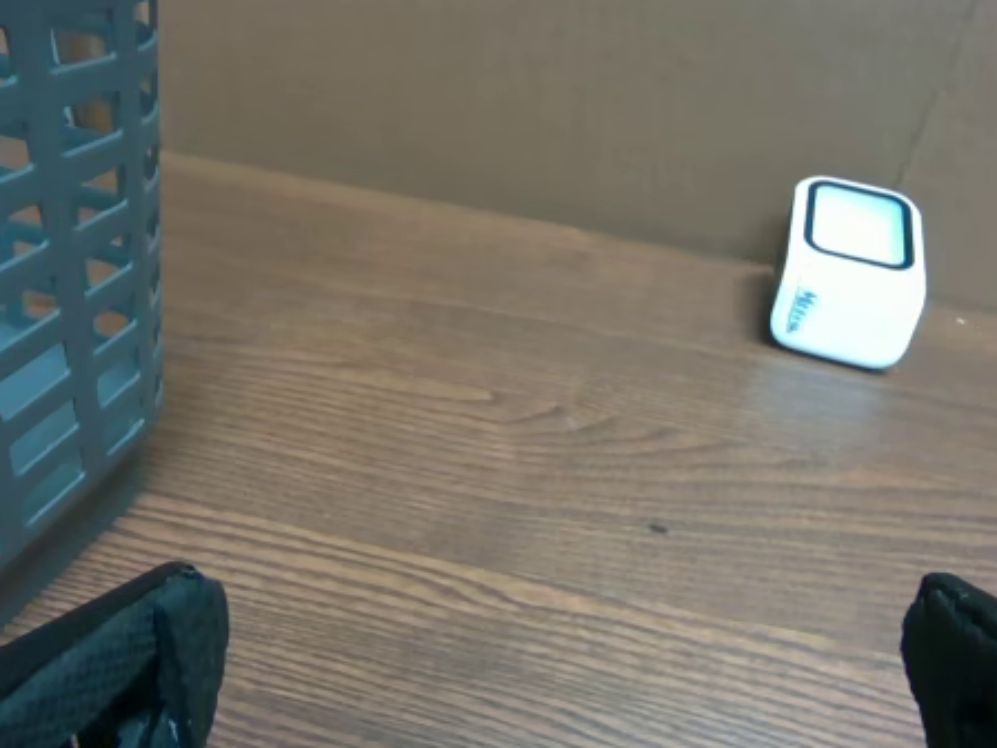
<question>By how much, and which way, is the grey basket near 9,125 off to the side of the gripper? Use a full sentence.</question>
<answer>The lateral offset of the grey basket near 9,125 from the gripper fingertips is 5.4 in left.</answer>
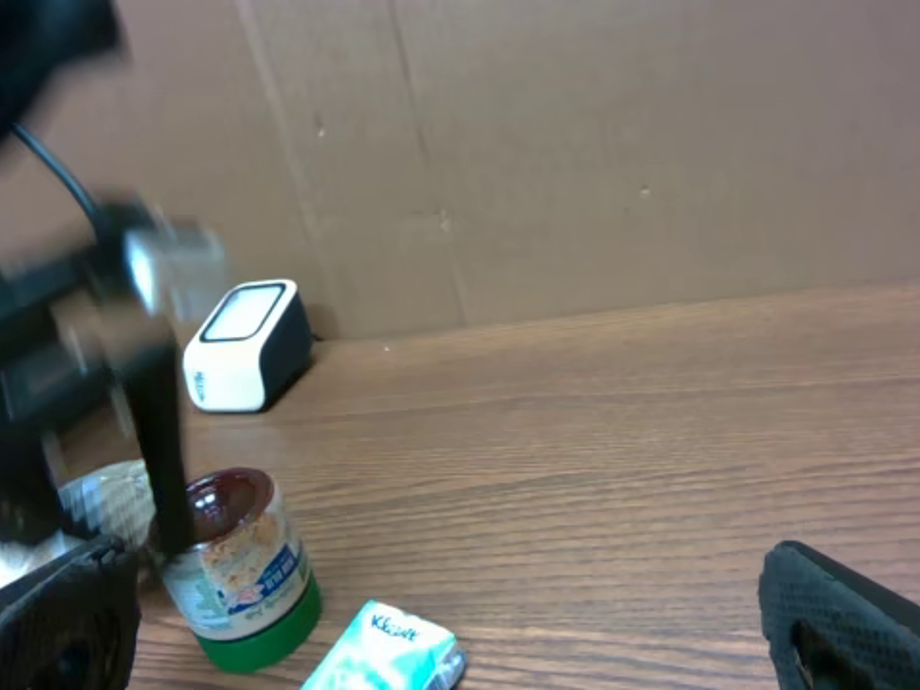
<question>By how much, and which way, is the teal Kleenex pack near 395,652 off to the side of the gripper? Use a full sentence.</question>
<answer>The lateral offset of the teal Kleenex pack near 395,652 from the gripper fingertips is 1.2 in left.</answer>
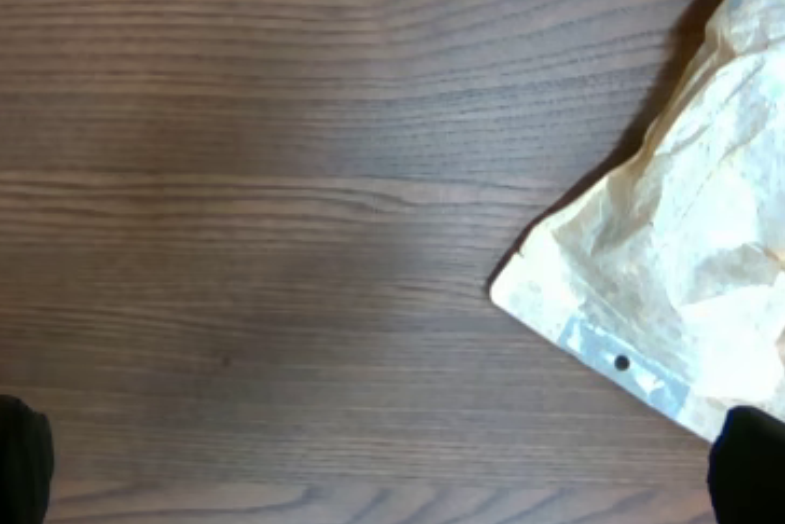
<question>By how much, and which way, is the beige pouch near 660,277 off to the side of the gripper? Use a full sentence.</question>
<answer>The lateral offset of the beige pouch near 660,277 from the gripper fingertips is 5.4 in right.</answer>
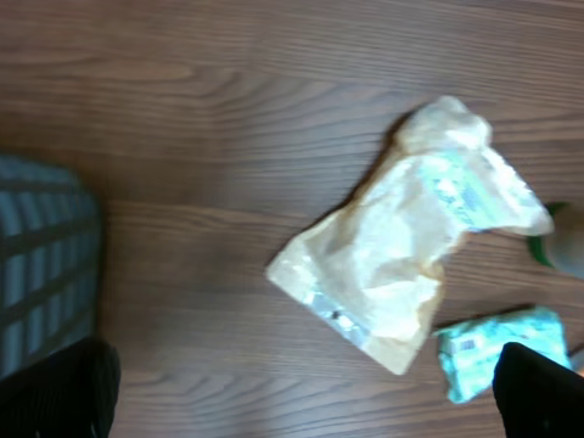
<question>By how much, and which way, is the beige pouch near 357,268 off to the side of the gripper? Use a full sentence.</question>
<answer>The lateral offset of the beige pouch near 357,268 from the gripper fingertips is 1.8 in right.</answer>
